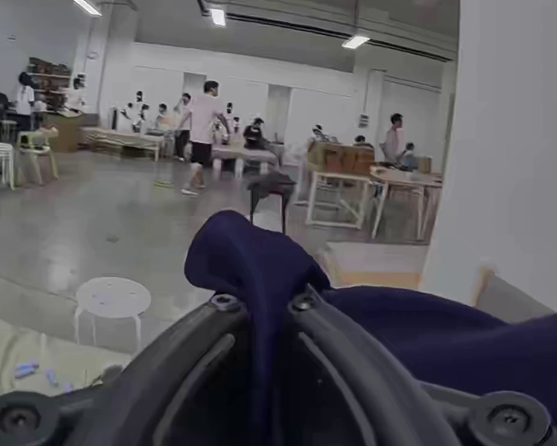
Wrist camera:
Checking: how far is point <6, 11> from point <431, 37> (feet)? Tell me briefly. -> ~32.9 feet
Tell me how far into the scene point <267, 12> sits, measured from the camera. (Unit: feet) Tell me briefly. -> Point <267, 12> sits about 21.5 feet away.
Report the point-to-point distance between point <347, 59> and point <175, 69>. (Unit: feet) Tell me briefly. -> approx 12.4 feet
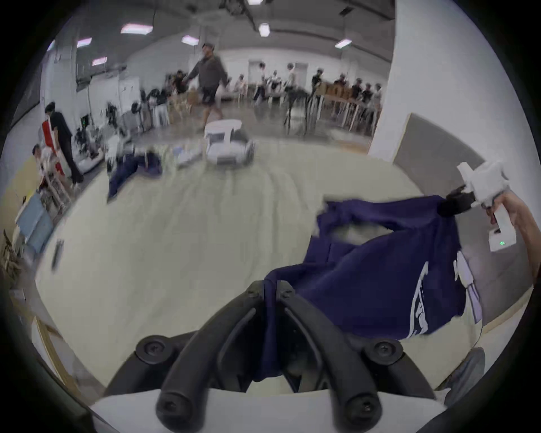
Checking: how far is point <405, 155> from point <323, 95> (feet)? Tell me briefly. -> ~11.3 feet
Tell me how far into the scene point <323, 95> sits, measured from the camera. (Unit: feet) Tell me briefly. -> Point <323, 95> sits about 9.9 feet away.
Report the point-to-point distance between point <225, 183> and point <173, 110>. (Unit: feet) Tell me briefly. -> approx 15.4 feet
